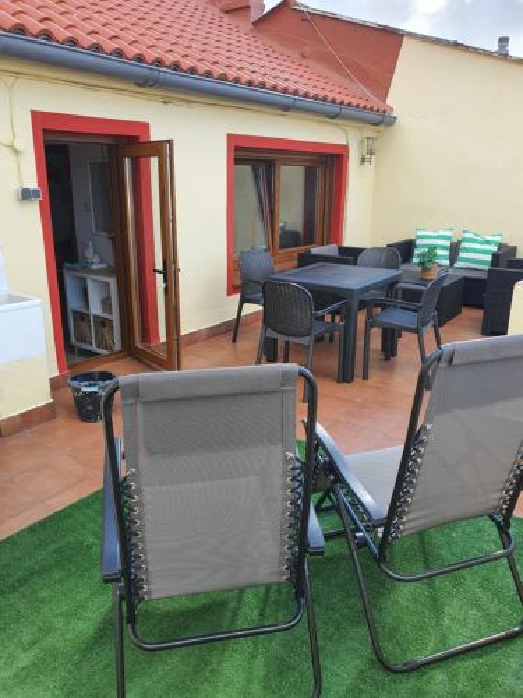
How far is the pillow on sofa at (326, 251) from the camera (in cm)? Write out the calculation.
Edges: (310, 249), (338, 252)
Real span ≈ 35.3 cm
Apparent span = √((338 − 310)² + (252 − 249)²) = 28 px
Focal length ≈ 540 px
Depth = focal length × real span ÷ apparent span = 540 × 35.3 ÷ 28 = 680.8 cm
